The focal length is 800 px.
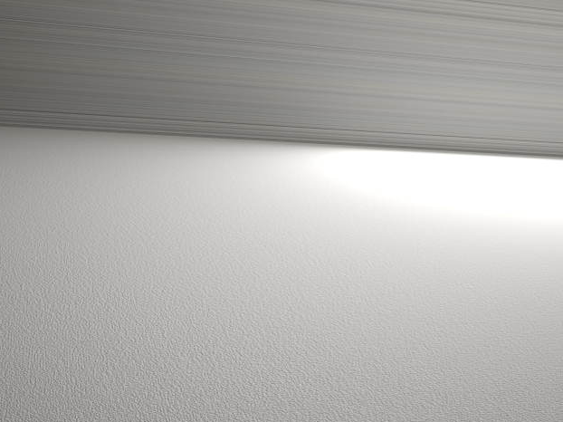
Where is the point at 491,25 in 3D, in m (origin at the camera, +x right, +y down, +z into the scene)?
(1.34, -1.17, 5.02)

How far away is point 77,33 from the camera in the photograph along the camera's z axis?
14.2ft

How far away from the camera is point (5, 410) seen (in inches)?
56.8

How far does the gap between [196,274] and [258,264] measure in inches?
8.7

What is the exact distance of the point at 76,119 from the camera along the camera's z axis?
175 inches

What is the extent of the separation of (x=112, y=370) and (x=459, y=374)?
28.8 inches

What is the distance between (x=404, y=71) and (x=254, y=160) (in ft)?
4.50

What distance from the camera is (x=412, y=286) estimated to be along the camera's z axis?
92.4 inches

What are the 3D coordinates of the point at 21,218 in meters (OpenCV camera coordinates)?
(-0.85, 0.02, 2.61)

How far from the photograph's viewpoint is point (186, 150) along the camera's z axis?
13.7ft

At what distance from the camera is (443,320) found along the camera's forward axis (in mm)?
2107

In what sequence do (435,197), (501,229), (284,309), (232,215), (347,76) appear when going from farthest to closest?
(347,76), (435,197), (501,229), (232,215), (284,309)

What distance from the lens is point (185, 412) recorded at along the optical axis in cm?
150

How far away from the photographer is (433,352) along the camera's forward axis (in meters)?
1.89

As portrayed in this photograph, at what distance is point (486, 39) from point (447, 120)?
0.58 meters

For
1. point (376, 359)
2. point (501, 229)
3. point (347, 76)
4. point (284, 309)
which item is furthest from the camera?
point (347, 76)

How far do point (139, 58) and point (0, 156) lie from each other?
1.18 metres

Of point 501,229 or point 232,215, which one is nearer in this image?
point 232,215

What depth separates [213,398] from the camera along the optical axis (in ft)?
5.14

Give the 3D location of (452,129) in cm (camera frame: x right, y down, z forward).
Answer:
(109, -52, 512)

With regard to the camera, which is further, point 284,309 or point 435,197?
point 435,197

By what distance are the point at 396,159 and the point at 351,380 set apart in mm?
2986
